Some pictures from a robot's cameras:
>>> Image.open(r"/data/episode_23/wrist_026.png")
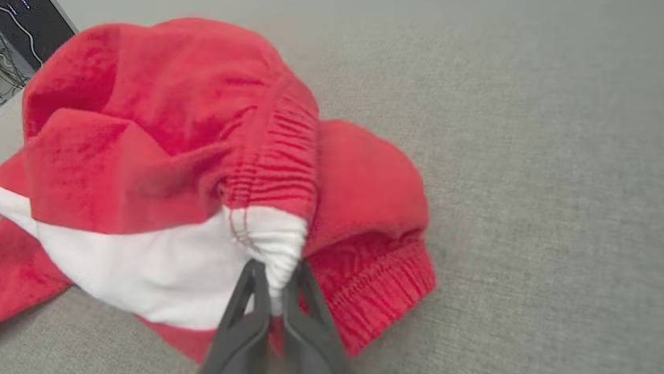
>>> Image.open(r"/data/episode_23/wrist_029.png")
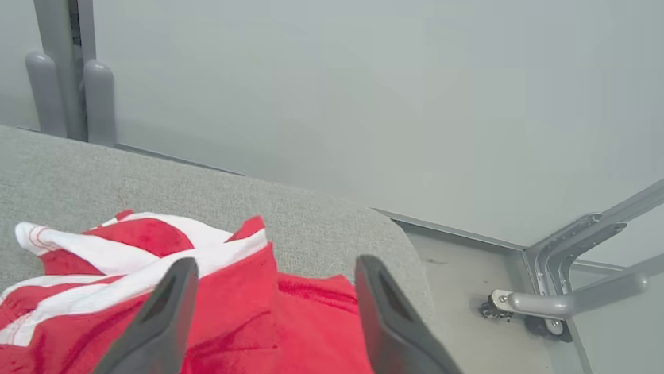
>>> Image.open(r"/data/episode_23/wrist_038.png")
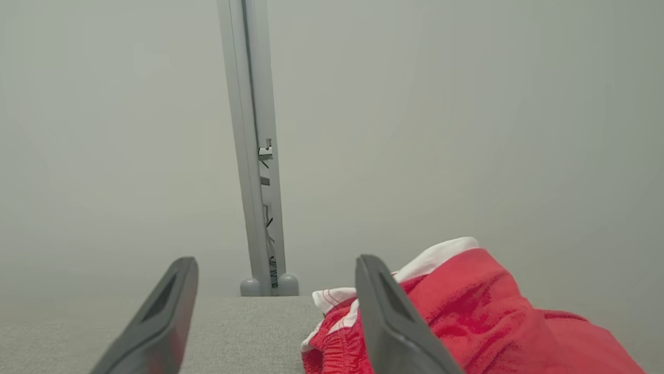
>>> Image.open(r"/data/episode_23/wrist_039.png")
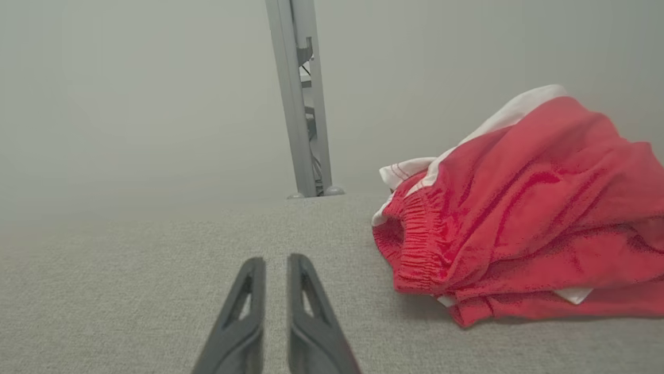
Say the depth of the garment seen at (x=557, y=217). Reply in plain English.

9.5 in.

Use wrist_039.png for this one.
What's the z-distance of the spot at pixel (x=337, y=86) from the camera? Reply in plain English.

Close to 27.0 in.

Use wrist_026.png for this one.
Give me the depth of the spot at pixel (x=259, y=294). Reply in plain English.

I'd estimate 3.2 in.

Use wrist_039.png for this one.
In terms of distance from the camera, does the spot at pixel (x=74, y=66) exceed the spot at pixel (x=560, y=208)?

Yes.

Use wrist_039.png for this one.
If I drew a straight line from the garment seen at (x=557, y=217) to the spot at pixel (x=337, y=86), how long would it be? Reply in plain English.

I get 19.5 in.

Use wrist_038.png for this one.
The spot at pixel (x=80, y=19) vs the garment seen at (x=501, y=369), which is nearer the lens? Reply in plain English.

The garment seen at (x=501, y=369) is the nearer one.

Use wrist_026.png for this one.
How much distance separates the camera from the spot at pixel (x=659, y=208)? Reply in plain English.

It's roughly 5.9 in from the lens.

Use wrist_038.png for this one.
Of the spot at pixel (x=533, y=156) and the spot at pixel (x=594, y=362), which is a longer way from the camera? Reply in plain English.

The spot at pixel (x=533, y=156) is the farther one.

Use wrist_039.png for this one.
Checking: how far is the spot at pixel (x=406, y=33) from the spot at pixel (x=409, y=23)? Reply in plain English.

About 0.6 in, straight-line.

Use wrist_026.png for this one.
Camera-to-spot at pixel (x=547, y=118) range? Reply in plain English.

Roughly 7.6 in.

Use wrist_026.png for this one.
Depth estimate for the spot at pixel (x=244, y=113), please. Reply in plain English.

Depth: 4.2 in.

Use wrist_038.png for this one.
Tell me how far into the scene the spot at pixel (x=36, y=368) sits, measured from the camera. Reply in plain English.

Roughly 12.1 in.

